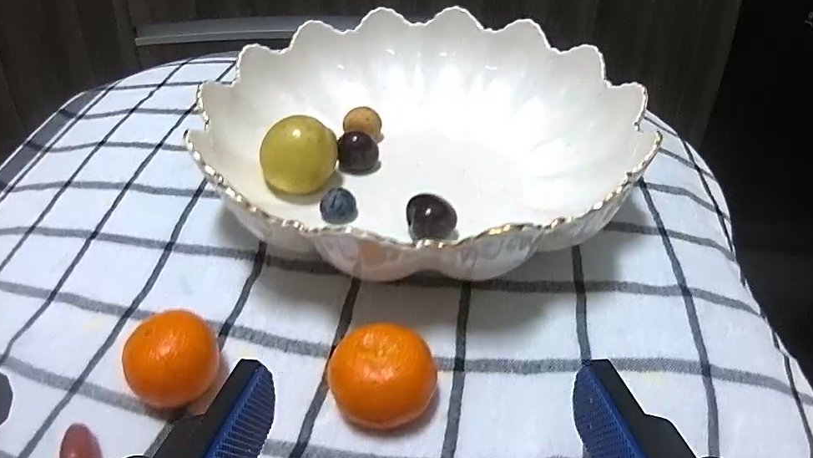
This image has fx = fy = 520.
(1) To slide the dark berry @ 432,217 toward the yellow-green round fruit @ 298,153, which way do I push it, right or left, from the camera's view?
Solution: Left
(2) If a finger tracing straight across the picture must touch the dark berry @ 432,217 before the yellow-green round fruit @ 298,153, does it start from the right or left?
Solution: Right
